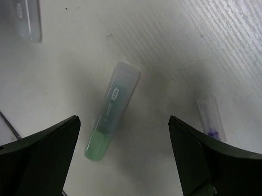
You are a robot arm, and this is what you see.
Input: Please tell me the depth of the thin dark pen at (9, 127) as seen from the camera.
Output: 240 mm.
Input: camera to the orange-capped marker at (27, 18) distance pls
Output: 161 mm.
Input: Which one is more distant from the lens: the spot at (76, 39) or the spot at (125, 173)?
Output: The spot at (125, 173).
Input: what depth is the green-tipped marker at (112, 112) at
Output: 162 mm.
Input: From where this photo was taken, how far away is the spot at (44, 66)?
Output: 187 mm.
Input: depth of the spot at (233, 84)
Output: 131 mm.
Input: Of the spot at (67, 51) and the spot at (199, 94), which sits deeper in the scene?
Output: The spot at (67, 51).
